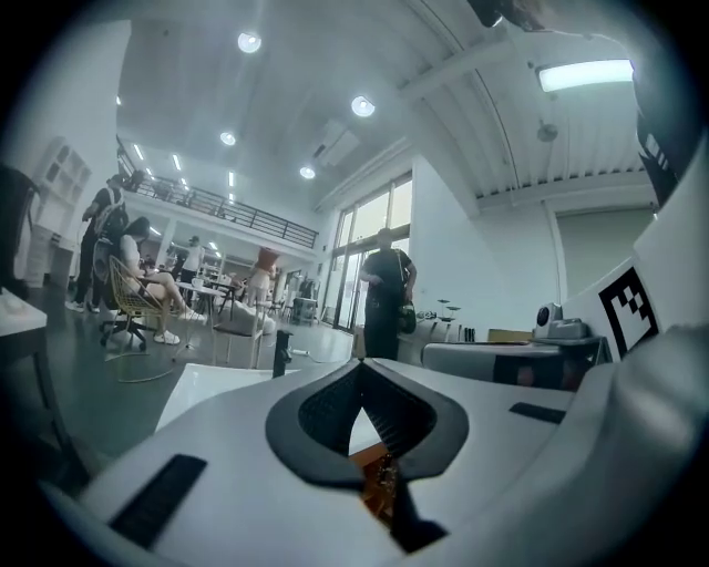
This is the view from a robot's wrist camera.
the spot at pixel (351, 305) vs the spot at pixel (266, 323) farther: the spot at pixel (351, 305)
true distance the spot at pixel (278, 234) to the spot at pixel (266, 323): 4.3 m
3D distance between the spot at pixel (351, 305) and the spot at pixel (451, 189): 3.6 m
the spot at pixel (428, 331) distance from viewpoint: 2.4 m
depth difference (the spot at pixel (278, 234) farther than the spot at pixel (451, 189)): 4.0 m
the spot at pixel (307, 322) z distance from camera: 4.8 m
lens-to-spot at pixel (255, 328) distance: 1.2 m
